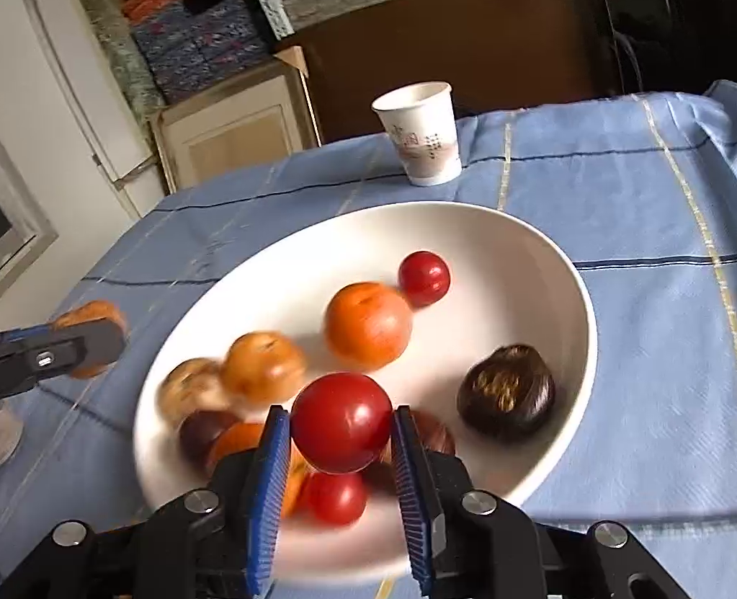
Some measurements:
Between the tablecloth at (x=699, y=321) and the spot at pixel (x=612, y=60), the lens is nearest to the tablecloth at (x=699, y=321).
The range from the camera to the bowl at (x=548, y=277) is 0.219 m.
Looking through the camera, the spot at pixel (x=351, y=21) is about 1.058 m away.
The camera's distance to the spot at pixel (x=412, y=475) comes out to 0.091 m.
